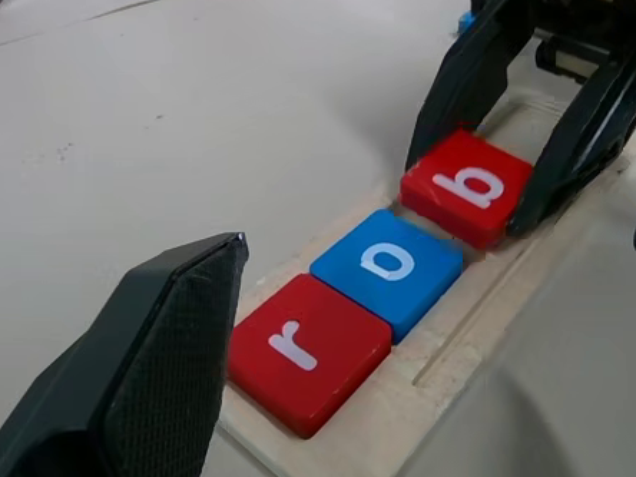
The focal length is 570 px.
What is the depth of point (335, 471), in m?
0.118
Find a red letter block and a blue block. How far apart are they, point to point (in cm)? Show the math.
Red letter block: at (466, 186), depth ≈ 16.3 cm
Blue block: at (388, 265), depth ≈ 15.4 cm
Difference in the image plane ≈ 3.1 cm
Depth difference = 16.3 − 15.4 = 0.9 cm
Distance = √(difference in the image plane² + depth difference²) = √(3.1² + 0.9²) = 3.2 cm
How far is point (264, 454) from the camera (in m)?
0.122
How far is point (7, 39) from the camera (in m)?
0.276
